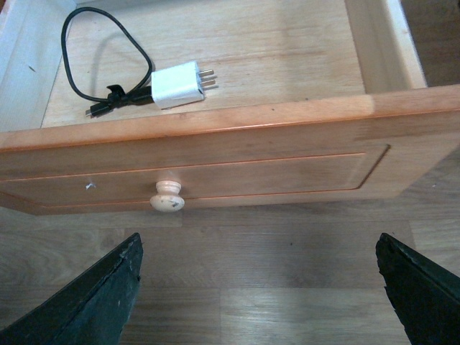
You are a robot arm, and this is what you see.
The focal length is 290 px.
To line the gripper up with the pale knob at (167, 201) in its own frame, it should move 0.053 meters to the left and 0.048 meters down.
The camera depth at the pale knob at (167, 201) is 0.203 meters.
